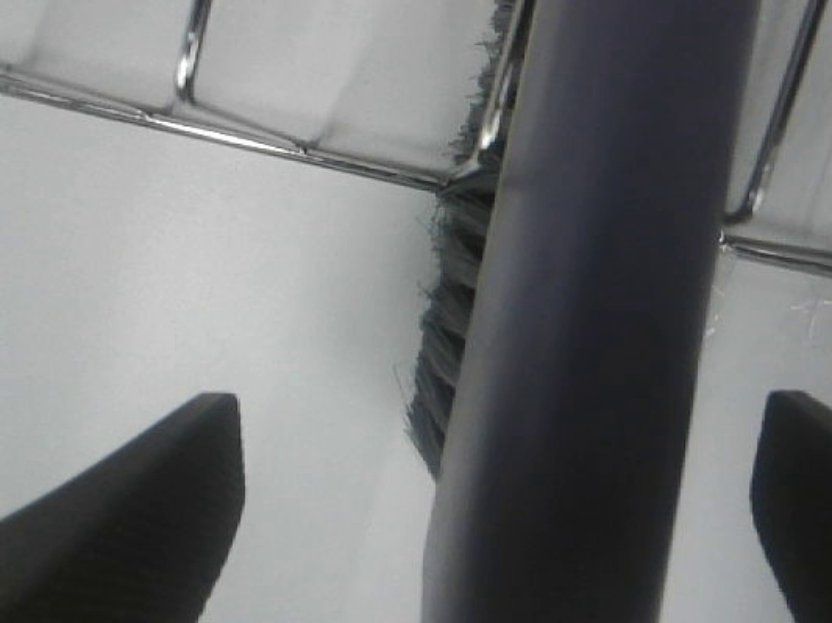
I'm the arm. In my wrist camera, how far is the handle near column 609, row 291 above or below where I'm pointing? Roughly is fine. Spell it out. up by thirty-five millimetres
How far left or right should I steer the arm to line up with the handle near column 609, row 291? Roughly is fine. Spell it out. right by twelve millimetres
